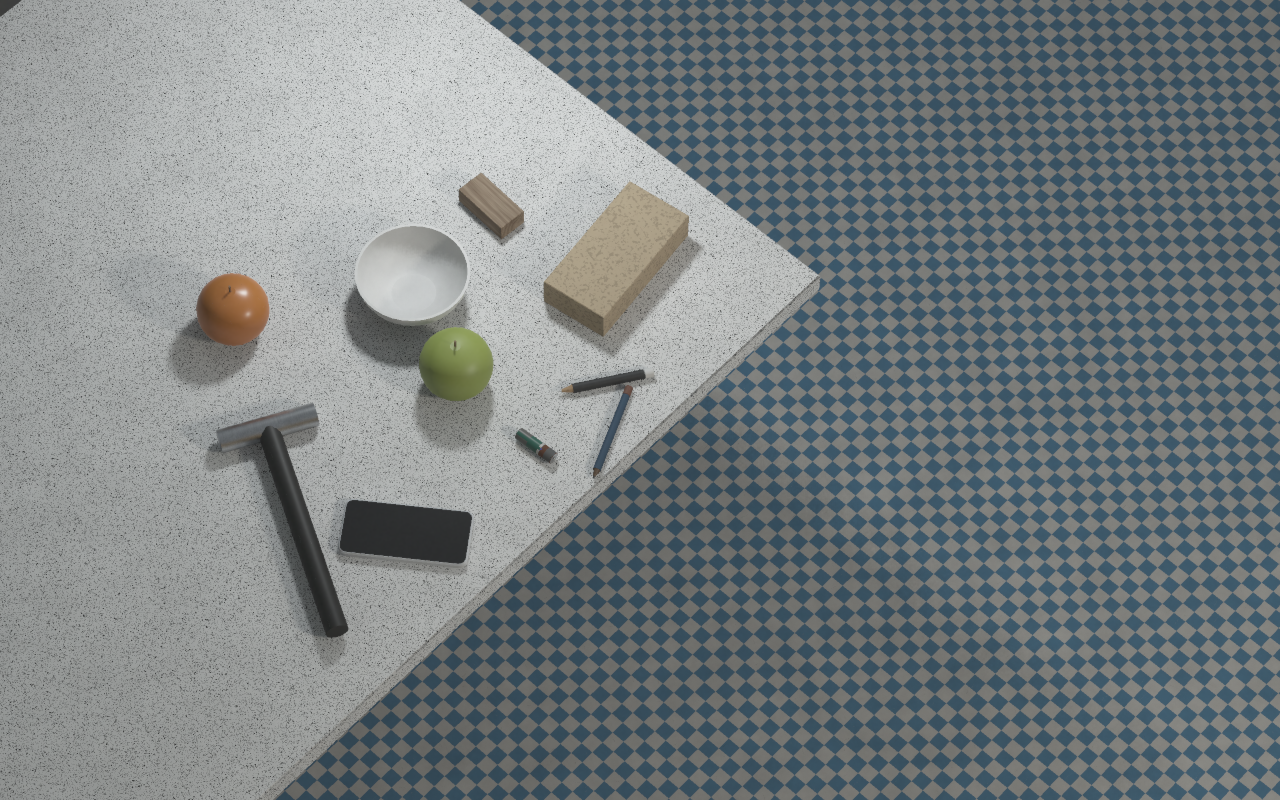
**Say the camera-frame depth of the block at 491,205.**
Its depth is about 4.02 m.

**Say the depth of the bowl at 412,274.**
Its depth is about 3.99 m.

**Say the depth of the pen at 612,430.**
Its depth is about 3.89 m.

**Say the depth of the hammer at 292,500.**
Its depth is about 3.81 m.

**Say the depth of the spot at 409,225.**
Its depth is about 3.97 m.

